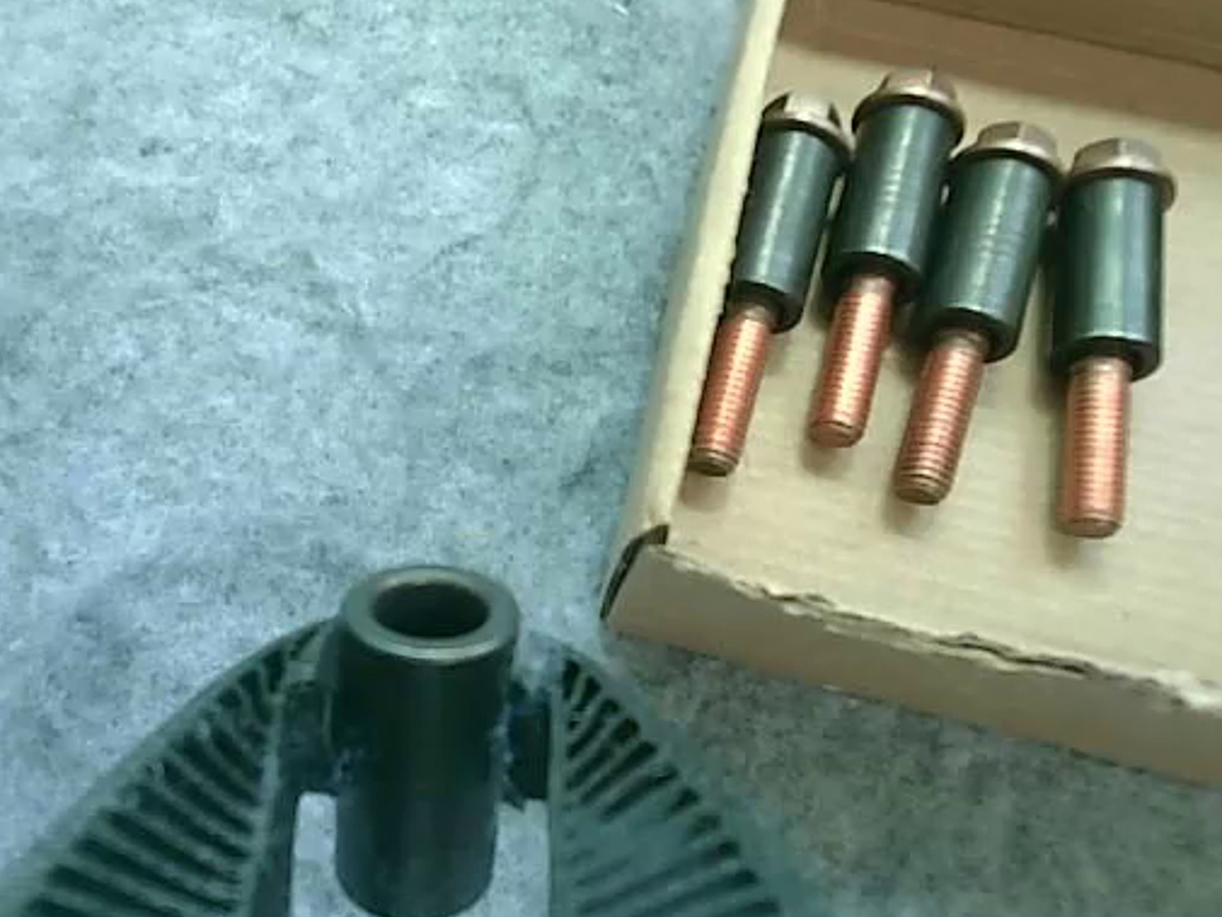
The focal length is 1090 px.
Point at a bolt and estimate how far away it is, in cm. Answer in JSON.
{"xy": [908, 122], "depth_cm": 20.1}
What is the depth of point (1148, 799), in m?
0.174
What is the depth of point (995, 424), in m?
0.197
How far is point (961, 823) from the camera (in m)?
0.172
